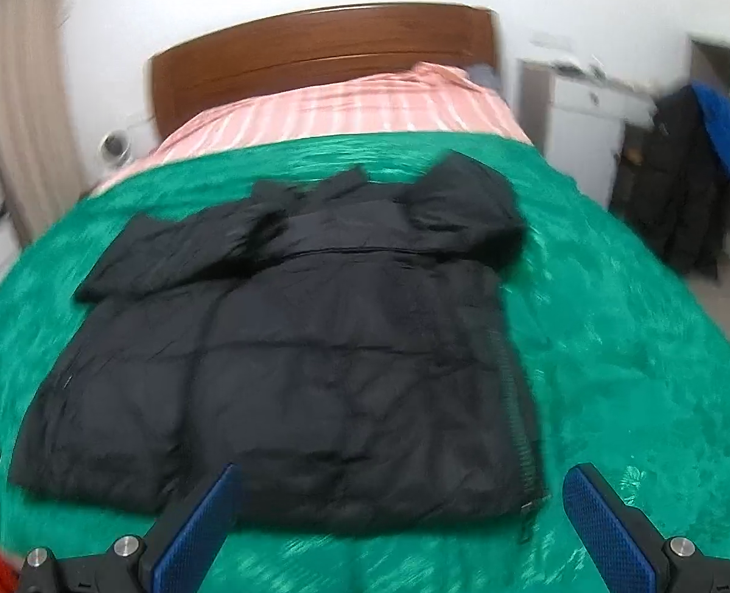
Question: Which is the closer of the two, the spot at (x=106, y=190) or the wooden headboard at pixel (x=325, y=53)?
Answer: spot at (x=106, y=190)

Question: Which has the lower depth value, the spot at (x=243, y=157) or the spot at (x=307, y=584)?
Answer: spot at (x=307, y=584)

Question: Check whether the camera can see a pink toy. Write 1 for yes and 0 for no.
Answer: 0

